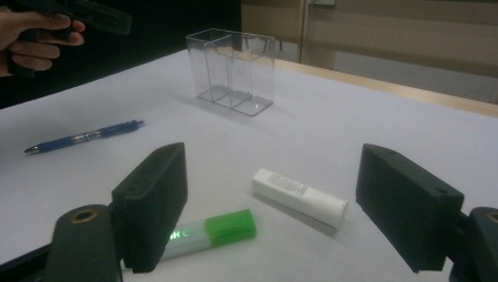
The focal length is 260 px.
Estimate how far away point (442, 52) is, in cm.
135.8
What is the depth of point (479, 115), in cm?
36.0
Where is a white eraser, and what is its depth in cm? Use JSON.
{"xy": [293, 194], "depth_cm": 22.9}
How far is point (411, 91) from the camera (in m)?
0.48
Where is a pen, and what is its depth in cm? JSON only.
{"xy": [128, 126], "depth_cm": 36.2}
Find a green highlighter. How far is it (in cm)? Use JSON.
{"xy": [223, 229], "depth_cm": 21.0}
